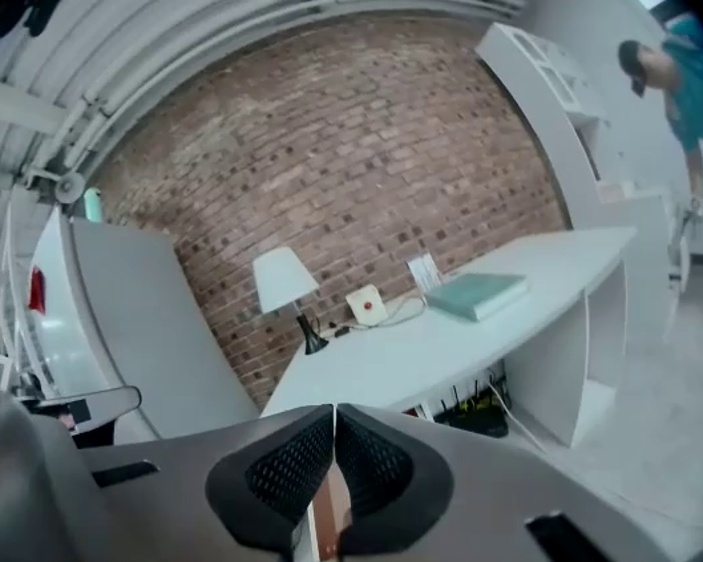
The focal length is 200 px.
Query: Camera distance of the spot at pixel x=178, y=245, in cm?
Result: 78.2cm
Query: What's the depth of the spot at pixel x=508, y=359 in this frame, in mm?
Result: 774mm
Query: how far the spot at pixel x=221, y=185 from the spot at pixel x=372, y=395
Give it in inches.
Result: 39.9in
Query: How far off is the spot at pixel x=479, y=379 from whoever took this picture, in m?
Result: 0.820m
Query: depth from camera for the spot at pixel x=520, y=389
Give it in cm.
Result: 71.2cm
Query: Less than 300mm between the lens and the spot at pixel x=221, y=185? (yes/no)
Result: no
